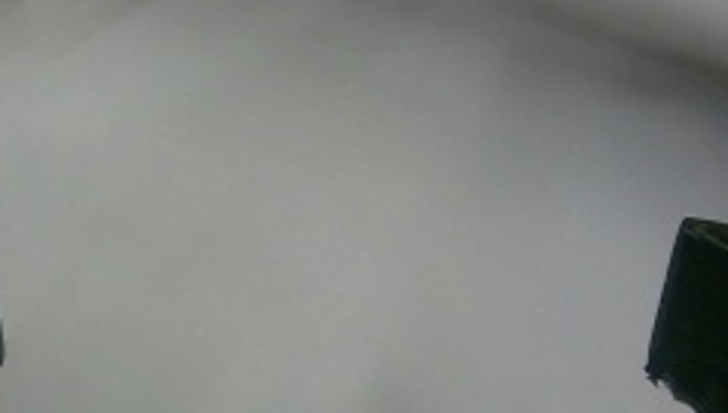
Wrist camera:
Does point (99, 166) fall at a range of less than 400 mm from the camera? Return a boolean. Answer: True
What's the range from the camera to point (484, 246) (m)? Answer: 0.220 m
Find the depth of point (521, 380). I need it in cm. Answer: 18.5 cm
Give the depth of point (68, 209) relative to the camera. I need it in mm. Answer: 187 mm
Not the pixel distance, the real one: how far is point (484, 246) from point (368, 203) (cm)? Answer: 3.9 cm
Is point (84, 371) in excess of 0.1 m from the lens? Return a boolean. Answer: True
